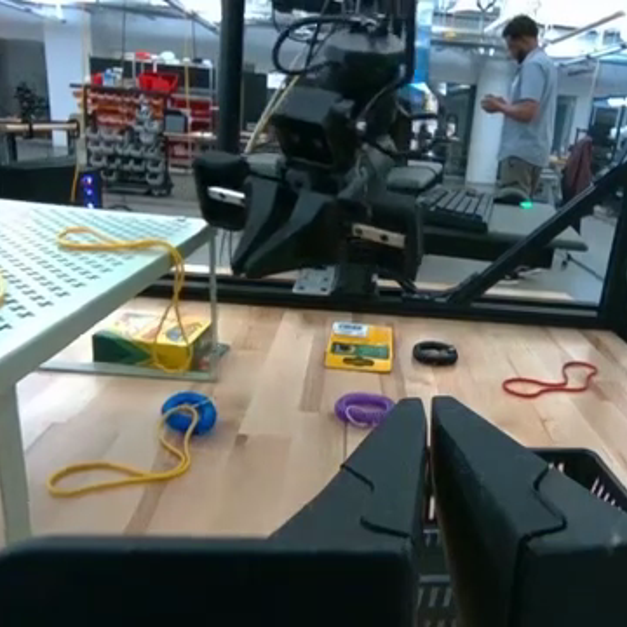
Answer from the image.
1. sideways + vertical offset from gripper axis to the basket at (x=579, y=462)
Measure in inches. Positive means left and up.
(-4.8, -6.2)
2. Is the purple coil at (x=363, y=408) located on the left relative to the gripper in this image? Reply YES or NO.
YES.
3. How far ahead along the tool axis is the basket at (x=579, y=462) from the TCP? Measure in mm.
218
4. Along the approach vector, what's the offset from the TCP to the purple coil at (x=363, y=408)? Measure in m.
0.353
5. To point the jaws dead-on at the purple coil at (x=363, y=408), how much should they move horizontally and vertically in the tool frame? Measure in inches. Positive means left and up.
(1.0, -7.6)
